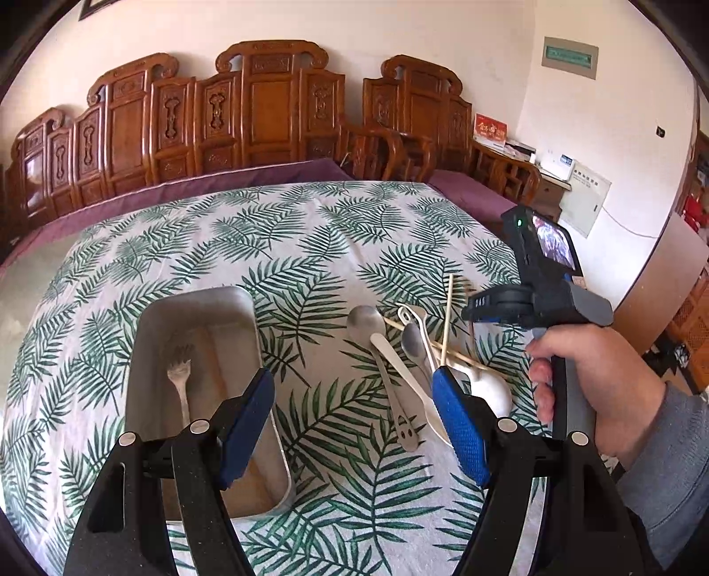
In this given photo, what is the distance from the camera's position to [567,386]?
0.148 meters

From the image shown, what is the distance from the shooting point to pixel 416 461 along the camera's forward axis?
0.653ft

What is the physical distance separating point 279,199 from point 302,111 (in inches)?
31.60

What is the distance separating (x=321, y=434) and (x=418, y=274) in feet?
0.863

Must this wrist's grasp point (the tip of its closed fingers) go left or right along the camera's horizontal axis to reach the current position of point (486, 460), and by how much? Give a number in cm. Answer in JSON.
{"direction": "right", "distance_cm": 4.0}

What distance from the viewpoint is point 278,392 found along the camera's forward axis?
234mm

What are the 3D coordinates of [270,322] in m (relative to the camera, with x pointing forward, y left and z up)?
(0.295, 0.094, -0.024)

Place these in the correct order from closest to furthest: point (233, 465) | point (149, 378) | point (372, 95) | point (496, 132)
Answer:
point (233, 465)
point (149, 378)
point (372, 95)
point (496, 132)

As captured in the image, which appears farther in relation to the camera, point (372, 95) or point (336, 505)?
point (372, 95)

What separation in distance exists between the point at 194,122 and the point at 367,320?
1.212m

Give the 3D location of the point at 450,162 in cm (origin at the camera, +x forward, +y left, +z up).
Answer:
(136.8, -56.0, 80.7)

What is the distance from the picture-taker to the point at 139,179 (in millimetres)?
863

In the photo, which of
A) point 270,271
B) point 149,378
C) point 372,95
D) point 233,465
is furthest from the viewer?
point 372,95

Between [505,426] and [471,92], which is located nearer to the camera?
[505,426]

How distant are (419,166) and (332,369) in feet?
2.791

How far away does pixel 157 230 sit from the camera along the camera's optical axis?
0.416 meters

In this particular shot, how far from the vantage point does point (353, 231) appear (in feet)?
1.518

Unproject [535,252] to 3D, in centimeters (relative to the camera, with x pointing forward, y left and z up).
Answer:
(17.7, -14.3, 3.8)

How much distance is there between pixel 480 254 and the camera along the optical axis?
0.468 meters

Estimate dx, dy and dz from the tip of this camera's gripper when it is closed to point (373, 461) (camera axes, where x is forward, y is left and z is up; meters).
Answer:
(0.067, -0.016, -0.097)

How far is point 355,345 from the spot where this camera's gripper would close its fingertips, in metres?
0.156

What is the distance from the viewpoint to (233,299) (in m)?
0.256

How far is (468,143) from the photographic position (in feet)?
4.373

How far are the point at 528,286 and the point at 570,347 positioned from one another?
5.8cm

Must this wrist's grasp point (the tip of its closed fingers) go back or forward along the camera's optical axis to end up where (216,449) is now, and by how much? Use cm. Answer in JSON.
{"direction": "back", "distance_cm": 6.3}

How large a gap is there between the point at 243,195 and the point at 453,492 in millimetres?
630

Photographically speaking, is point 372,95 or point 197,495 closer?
point 197,495
